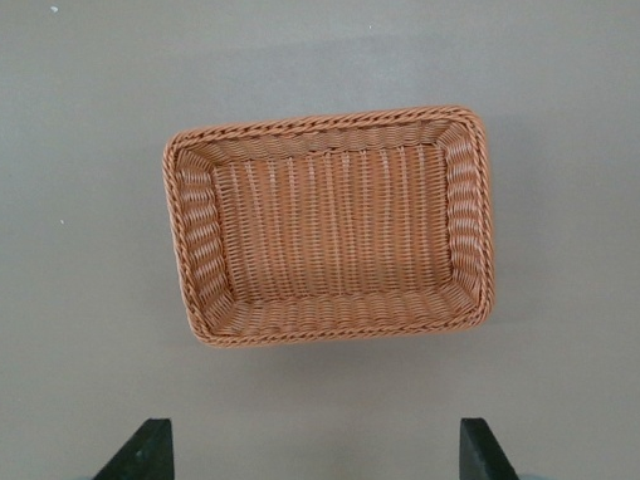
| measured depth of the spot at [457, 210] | 55.4 cm |
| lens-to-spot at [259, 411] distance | 62.8 cm |
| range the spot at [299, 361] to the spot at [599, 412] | 38.7 cm |
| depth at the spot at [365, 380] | 61.0 cm |
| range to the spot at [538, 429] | 60.5 cm |
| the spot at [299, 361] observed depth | 61.2 cm |
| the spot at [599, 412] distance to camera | 59.5 cm |
